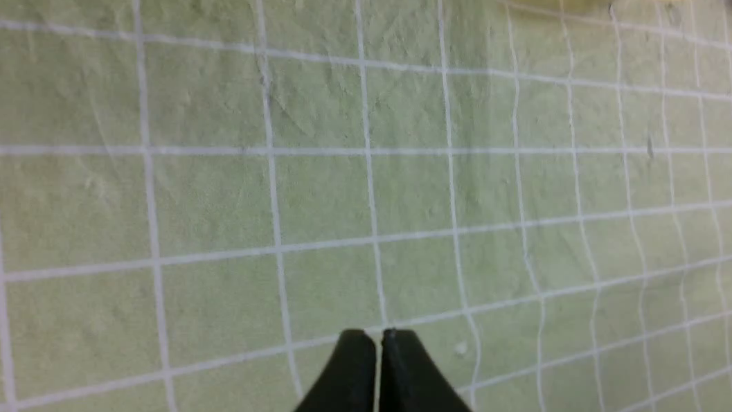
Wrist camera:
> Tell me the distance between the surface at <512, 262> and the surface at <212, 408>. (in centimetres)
Roughly 16.7 cm in a straight line.
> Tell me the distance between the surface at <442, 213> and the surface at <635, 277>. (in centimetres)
Roughly 15.6 cm in a straight line.
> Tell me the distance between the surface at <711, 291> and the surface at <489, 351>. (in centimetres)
Roughly 21.1 cm in a straight line.
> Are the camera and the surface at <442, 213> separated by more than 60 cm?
No
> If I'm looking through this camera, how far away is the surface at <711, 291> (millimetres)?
The depth is 428 mm.
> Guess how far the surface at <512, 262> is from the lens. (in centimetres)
About 32.2 cm from the camera.
